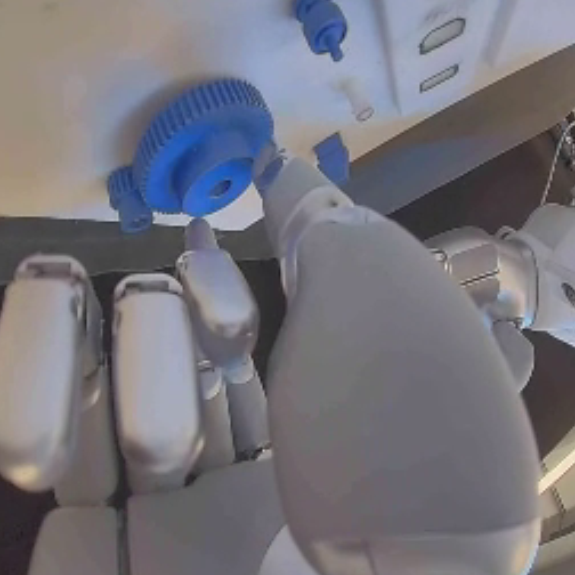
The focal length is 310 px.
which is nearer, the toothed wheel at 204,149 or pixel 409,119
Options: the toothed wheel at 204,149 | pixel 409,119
the toothed wheel at 204,149
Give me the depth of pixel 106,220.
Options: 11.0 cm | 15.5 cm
15.5 cm
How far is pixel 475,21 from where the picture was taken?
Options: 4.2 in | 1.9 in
4.2 in
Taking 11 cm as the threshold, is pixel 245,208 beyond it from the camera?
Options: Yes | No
Yes
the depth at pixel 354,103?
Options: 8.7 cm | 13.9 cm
13.9 cm
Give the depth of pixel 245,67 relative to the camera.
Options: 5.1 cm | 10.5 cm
10.5 cm
